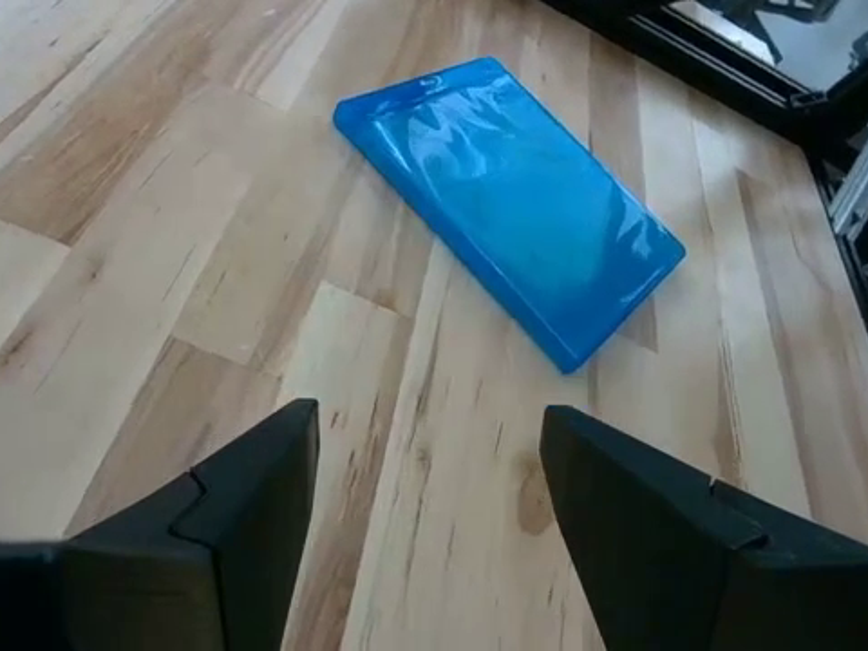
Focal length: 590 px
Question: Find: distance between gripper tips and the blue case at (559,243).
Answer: Approx. 8.6 in.

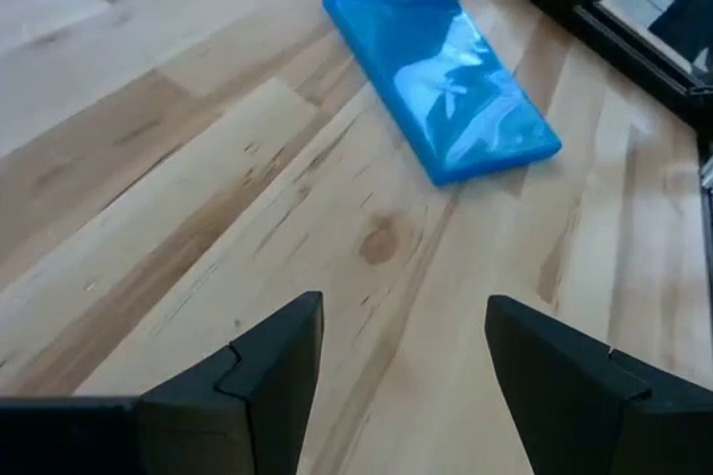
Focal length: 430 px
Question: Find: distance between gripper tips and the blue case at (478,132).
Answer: Approx. 8.9 in.

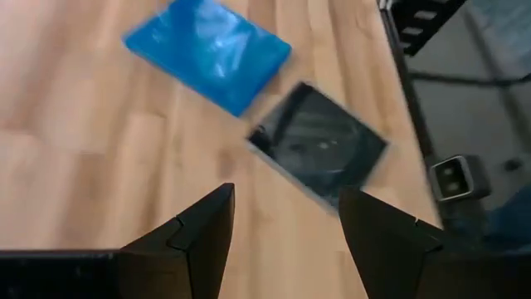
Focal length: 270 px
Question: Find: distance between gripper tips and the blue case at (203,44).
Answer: Approx. 12.0 in.

